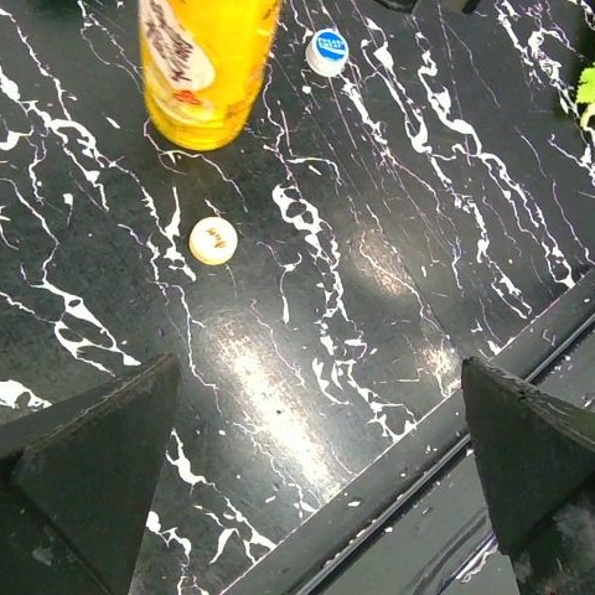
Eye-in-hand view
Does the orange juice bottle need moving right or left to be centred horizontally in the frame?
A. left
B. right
B
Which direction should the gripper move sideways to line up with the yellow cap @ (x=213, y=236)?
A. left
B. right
A
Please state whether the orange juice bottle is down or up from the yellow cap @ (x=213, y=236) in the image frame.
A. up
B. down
A
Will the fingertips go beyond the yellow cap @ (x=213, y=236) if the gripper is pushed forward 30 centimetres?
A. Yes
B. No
A
